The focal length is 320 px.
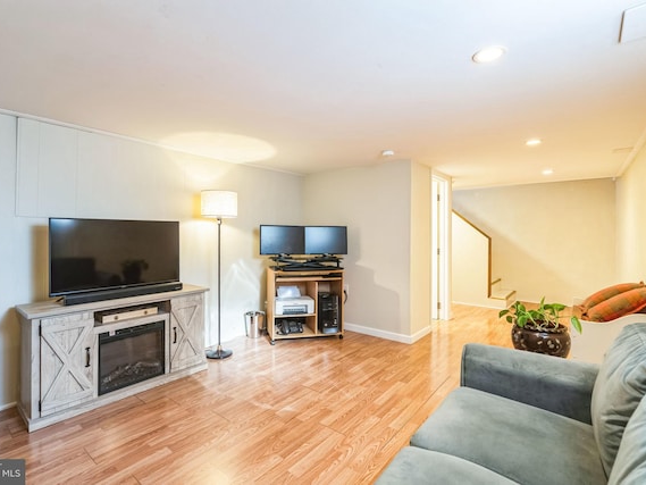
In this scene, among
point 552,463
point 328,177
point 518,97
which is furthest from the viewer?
point 328,177

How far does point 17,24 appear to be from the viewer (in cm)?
133

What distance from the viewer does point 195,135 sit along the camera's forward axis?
2848mm

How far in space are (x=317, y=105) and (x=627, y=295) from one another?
2.86m

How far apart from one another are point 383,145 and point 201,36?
83.0 inches

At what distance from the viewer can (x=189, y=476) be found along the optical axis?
169 centimetres

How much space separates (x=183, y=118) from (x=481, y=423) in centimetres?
264

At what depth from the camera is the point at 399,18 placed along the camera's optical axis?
134 centimetres

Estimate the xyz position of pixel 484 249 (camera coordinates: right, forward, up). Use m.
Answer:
(2.82, 5.80, -0.12)

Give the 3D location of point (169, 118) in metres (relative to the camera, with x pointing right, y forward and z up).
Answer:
(-1.17, 2.41, 0.94)

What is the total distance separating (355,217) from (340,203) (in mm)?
317

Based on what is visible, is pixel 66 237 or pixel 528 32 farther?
pixel 66 237

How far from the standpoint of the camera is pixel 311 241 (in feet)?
13.6

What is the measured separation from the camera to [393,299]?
3.99m

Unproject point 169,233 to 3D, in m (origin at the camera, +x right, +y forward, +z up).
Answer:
(-1.44, 2.96, 0.09)

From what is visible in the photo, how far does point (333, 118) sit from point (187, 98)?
1.02 meters

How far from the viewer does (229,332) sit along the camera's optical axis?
3813 mm

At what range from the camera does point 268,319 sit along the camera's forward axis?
13.2ft

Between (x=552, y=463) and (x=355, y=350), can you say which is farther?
(x=355, y=350)

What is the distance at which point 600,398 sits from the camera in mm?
1305

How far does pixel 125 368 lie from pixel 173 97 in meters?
2.10

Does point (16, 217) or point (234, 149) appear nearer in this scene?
point (16, 217)

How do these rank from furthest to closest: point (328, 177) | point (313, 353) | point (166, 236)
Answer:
point (328, 177) > point (313, 353) > point (166, 236)
